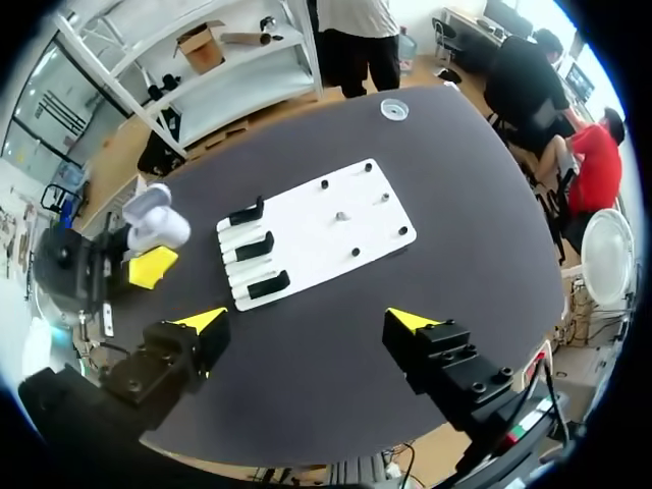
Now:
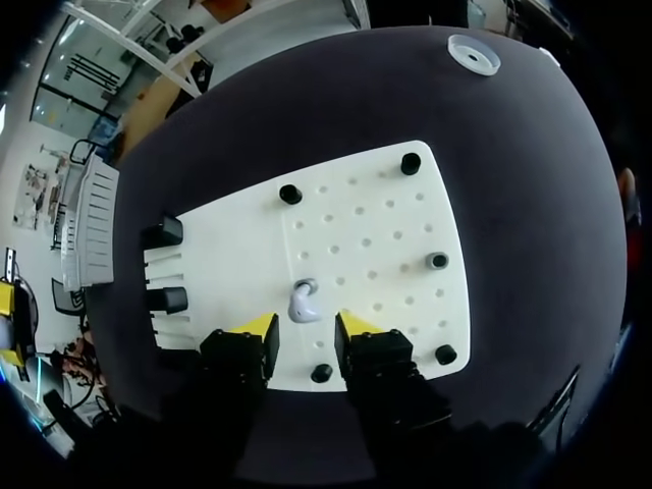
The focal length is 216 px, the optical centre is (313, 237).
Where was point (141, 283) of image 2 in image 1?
[214, 259]
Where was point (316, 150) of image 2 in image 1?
[329, 167]
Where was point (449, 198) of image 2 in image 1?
[387, 176]
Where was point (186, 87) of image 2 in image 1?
[162, 134]
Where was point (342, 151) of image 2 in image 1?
[340, 166]
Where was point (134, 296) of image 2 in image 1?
[205, 273]
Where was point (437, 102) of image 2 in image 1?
[376, 139]
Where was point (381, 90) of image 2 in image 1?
[351, 137]
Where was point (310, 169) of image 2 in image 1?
[329, 174]
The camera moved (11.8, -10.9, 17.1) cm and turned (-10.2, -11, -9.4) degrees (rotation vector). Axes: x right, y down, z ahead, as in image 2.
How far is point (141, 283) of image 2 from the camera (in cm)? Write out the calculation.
Same point in image 1: (214, 259)
Lens distortion: too large to triangulate
Estimated depth ≈ 20.7 cm
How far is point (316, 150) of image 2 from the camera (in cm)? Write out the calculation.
Same point in image 1: (329, 167)
Lens distortion: small
With the camera's turn undone = (329, 167) rotated by (10.2, 11, 9.4) degrees = (391, 125)
Parallax in x = 391 − 316 = 75 px
Pixels from centre = 391 − 313 = 78 px
Depth = (focal length × move right − pixels from centre × move ahead) ÷ parallax = (216 × 11.8 − 78 × 17.1) ÷ 75 = (2548.8 − 1333.8) ÷ 75 = 1215 ÷ 75 = 16.2 cm
